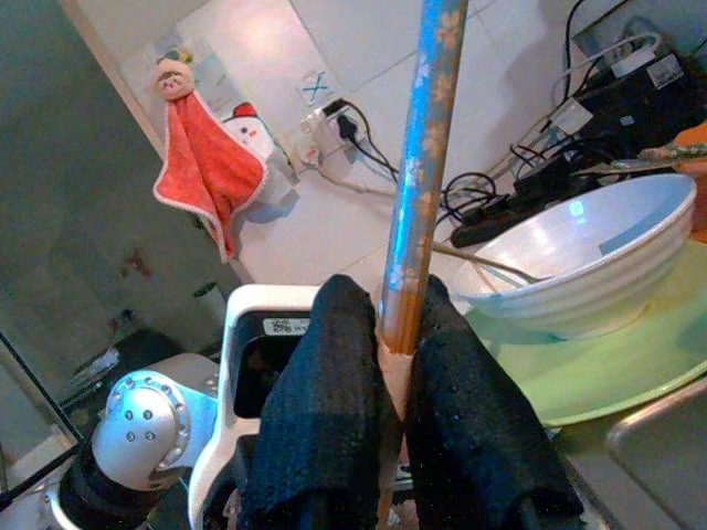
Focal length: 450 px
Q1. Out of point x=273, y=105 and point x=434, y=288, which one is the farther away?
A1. point x=273, y=105

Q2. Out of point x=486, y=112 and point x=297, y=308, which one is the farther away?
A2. point x=486, y=112

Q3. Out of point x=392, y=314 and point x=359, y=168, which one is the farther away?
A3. point x=359, y=168

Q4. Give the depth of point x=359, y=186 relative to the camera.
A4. 0.841 metres

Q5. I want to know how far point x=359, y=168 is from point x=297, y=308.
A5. 0.687 metres

